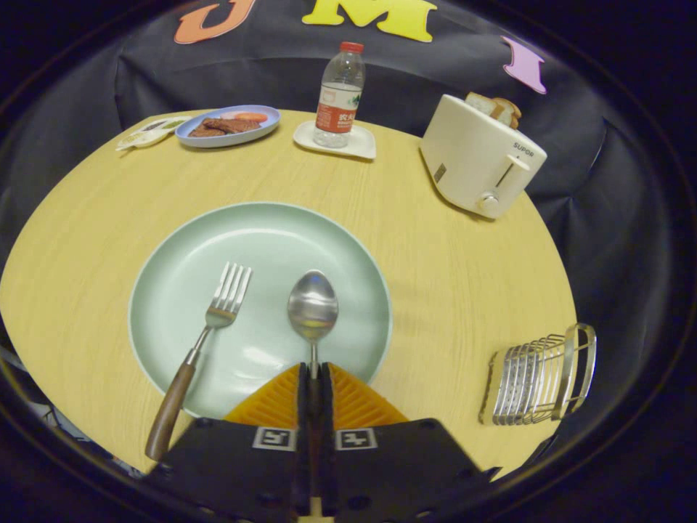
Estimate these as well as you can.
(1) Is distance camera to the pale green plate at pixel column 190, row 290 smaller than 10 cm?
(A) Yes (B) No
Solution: B
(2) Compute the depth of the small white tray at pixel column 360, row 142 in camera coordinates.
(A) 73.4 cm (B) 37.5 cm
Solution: B
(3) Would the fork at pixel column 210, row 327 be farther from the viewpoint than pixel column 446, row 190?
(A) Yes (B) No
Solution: B
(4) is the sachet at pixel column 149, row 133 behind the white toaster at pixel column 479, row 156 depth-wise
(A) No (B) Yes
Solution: B
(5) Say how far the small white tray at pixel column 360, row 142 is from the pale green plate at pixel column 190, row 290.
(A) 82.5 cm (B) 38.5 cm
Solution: B
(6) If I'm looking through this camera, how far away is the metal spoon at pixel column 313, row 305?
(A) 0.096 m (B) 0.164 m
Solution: B
